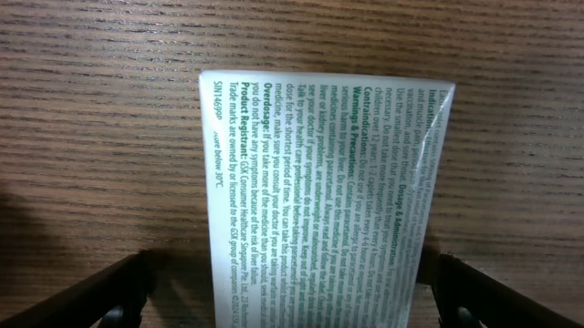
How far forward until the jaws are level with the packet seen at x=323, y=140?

10 mm more.

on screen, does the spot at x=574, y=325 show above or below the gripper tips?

The spot at x=574, y=325 appears below the gripper tips in the photo.

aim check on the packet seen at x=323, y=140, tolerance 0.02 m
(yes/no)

No

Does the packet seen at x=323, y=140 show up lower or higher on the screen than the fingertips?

In the picture, the packet seen at x=323, y=140 appears higher than the fingertips.

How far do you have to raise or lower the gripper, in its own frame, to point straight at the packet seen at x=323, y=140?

It's 41 mm up in the gripper's frame.

